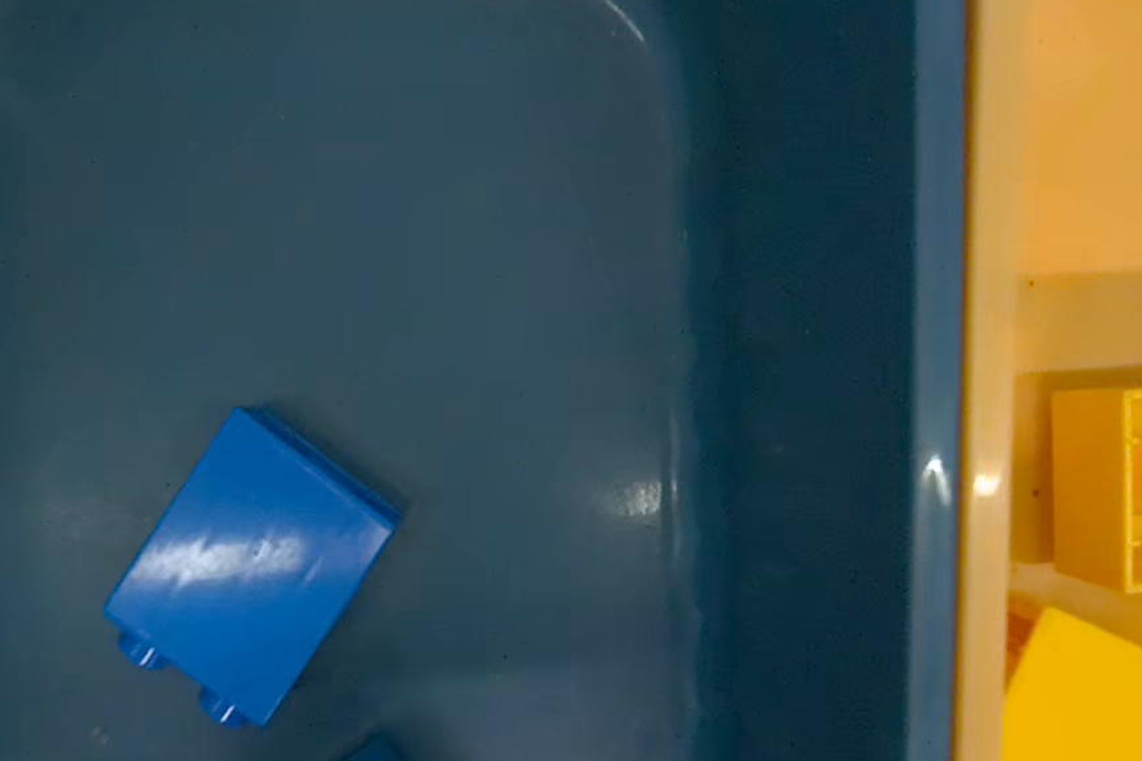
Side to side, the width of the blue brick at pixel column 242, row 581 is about 3.2 centimeters.
